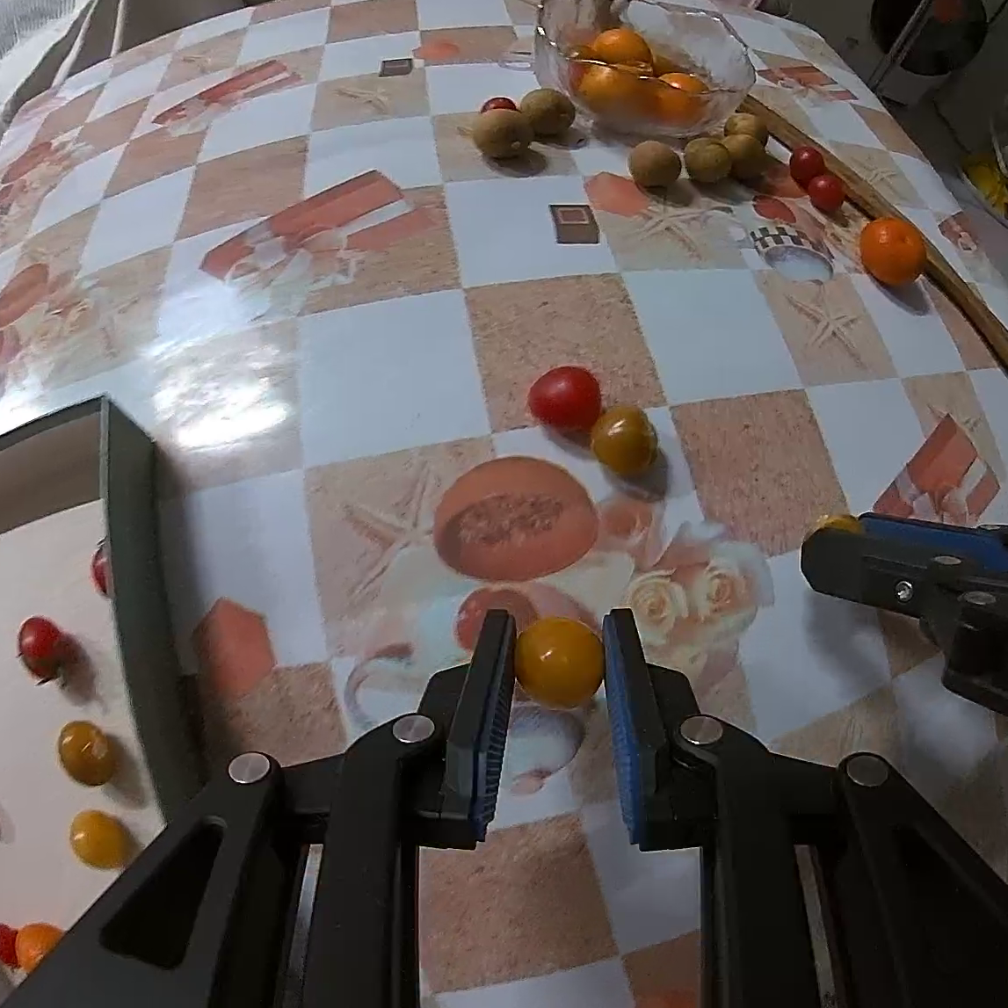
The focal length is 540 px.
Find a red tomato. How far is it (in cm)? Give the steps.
Location: (566, 399)
Edge pixels: (528, 398), (600, 398)
Size in pixels = 600 - 528 = 72 px
Physical size ≈ 2.4 cm
Depth = focal length * physical size / size in pixels = 540 * 2.4 / 72 = 18.0 cm
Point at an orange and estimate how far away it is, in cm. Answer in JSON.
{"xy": [894, 249], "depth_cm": 22.2}
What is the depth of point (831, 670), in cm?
17.6
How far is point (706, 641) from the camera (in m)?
0.172
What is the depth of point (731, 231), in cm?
23.5
